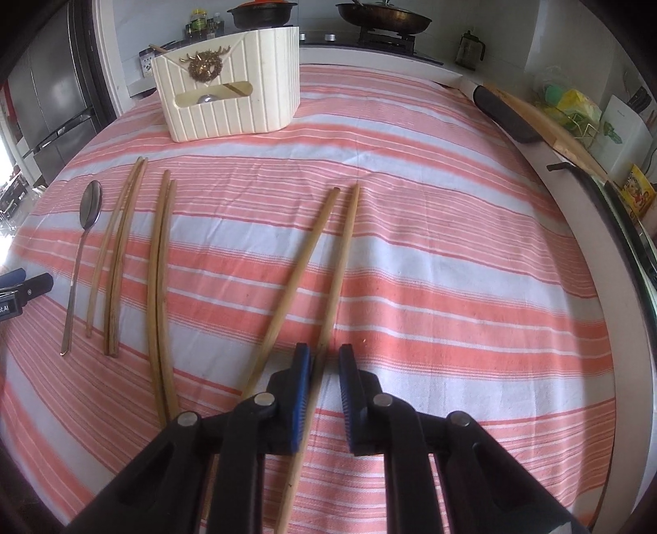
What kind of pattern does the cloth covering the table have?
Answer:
It has red or coral and white stripes of varying widths.
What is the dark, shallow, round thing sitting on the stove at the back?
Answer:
It is a frying pan or wok.
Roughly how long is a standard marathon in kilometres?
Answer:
A standard marathon is about 42.2 kilometres long.
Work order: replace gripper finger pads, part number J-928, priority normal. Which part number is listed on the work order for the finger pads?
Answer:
The part number listed is J-928.
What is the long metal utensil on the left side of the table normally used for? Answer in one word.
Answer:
Stirring
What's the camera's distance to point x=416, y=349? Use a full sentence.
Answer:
Relative to the camera, point x=416, y=349 sits at a depth of 5 inches.
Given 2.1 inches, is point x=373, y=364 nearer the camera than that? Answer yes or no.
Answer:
no
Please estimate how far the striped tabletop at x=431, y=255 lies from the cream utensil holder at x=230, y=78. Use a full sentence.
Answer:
The distance from the striped tabletop at x=431, y=255 to the cream utensil holder at x=230, y=78 is 10 inches.
